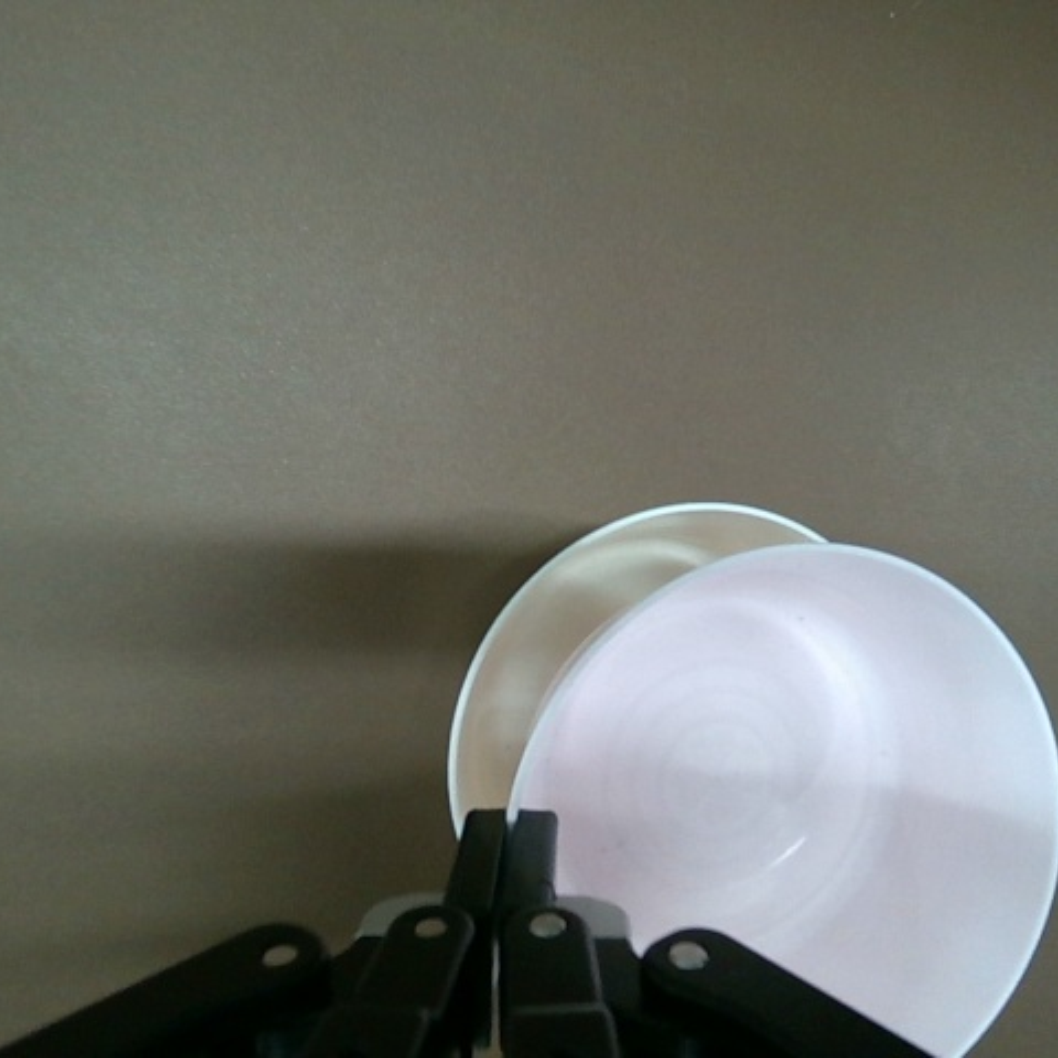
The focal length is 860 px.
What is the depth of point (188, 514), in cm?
20.4
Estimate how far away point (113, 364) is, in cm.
19.6
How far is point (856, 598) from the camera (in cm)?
17.6
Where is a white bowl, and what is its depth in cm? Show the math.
Pixel: (556, 640)
Edges: (448, 748), (738, 504)
Apparent size = √((738 - 448)² + (748 - 504)²) = 379 px
Physical size ≈ 10.2 cm
Distance from the camera = focal length · physical size / apparent size = 860 · 10.2 / 379 = 23.1 cm
